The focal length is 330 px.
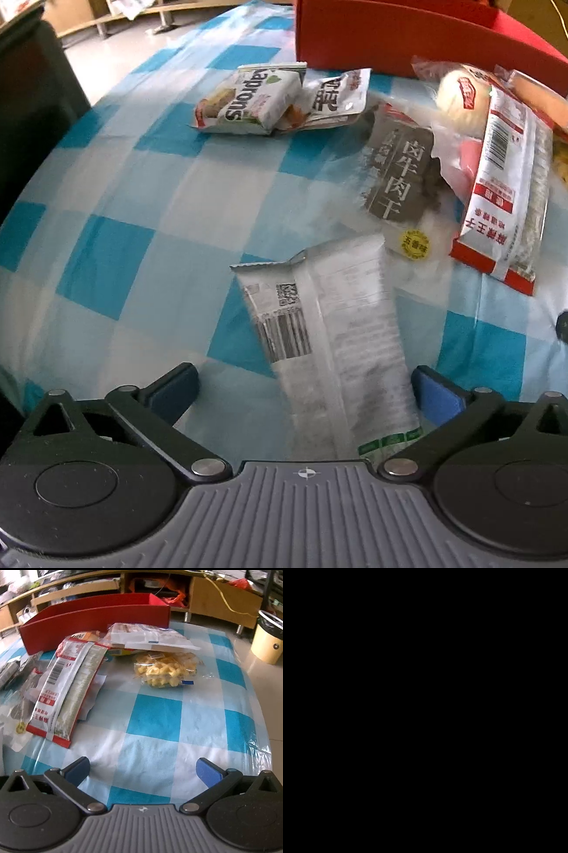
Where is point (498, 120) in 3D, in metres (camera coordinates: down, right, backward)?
(-0.103, 0.129, -0.151)

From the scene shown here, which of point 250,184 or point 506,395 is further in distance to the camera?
point 250,184

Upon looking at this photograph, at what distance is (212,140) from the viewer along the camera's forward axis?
204 millimetres

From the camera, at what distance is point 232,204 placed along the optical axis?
0.183 meters

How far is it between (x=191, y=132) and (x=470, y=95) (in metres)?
0.194

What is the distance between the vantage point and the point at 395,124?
17.8 centimetres

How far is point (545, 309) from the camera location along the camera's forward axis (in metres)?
0.150

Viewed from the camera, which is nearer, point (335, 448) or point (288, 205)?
point (335, 448)

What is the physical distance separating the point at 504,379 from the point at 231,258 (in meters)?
0.159

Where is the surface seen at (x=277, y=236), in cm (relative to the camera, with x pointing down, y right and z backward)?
(-2.5, -0.4, -17.3)

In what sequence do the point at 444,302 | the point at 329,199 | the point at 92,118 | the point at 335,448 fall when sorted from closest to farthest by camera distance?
the point at 335,448 → the point at 444,302 → the point at 329,199 → the point at 92,118

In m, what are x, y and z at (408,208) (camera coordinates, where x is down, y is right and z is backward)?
(-0.043, 0.069, -0.169)

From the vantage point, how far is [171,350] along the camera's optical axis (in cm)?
15.4

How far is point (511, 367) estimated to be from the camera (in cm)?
13.9

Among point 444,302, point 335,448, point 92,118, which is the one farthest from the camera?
point 92,118

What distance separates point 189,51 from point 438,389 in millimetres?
368

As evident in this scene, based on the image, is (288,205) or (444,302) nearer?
(444,302)

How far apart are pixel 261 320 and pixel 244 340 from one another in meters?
0.019

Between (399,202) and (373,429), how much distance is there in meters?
0.120

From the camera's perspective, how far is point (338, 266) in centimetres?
14.1

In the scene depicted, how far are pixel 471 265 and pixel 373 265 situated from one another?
2.64 inches

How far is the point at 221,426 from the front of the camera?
13.8cm

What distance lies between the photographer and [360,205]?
0.170 m
